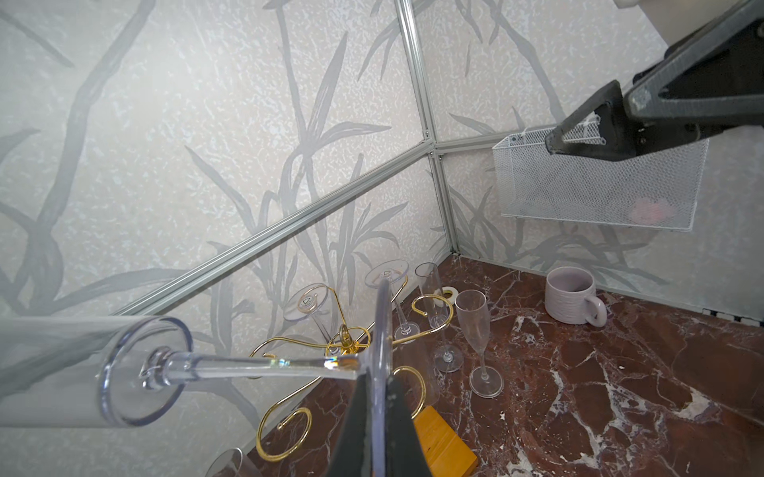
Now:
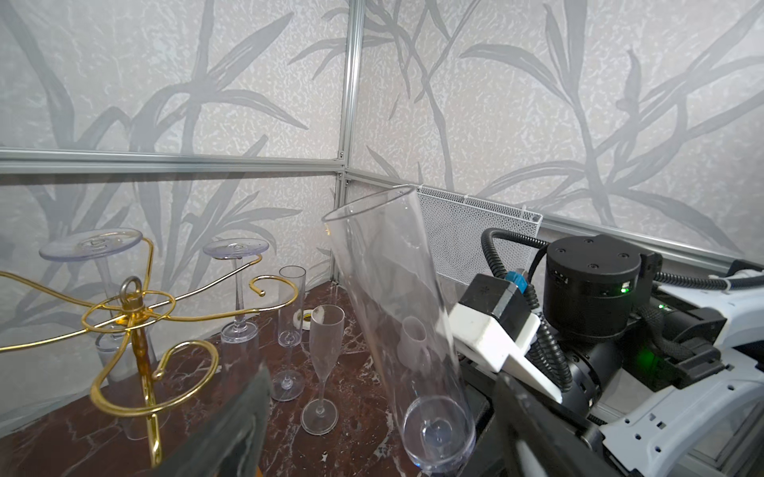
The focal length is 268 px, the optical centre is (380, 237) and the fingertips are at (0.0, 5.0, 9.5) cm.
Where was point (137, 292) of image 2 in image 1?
[346, 333]
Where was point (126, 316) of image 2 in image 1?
[347, 350]
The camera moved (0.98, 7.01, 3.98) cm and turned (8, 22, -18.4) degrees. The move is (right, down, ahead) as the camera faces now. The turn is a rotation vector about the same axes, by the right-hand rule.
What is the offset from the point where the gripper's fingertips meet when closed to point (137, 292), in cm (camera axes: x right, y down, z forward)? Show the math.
In image 1: (346, 333)
Lens distortion: small, but non-square pixels can throw off triangulation
Depth by eye ≈ 22.3 cm
Right of the camera ≈ -20.3 cm
Down from the camera ≈ 4.3 cm
From the fingertips = (right, down, depth) − fingertips = (-20.3, 4.3, 22.3) − (0.0, 5.0, 9.5) = (-20.3, -0.7, 12.8) cm
Would the fingertips close on that exact spot? no
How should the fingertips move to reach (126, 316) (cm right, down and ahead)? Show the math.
In image 1: (347, 350)
Lens distortion: small, but non-square pixels can throw off triangulation
Depth by eye ≈ 21.6 cm
Right of the camera ≈ -20.6 cm
Down from the camera ≈ 6.0 cm
From the fingertips = (right, down, depth) − fingertips = (-20.6, 6.0, 21.6) − (0.0, 5.0, 9.5) = (-20.6, 1.0, 12.1) cm
Would the fingertips close on that exact spot? no
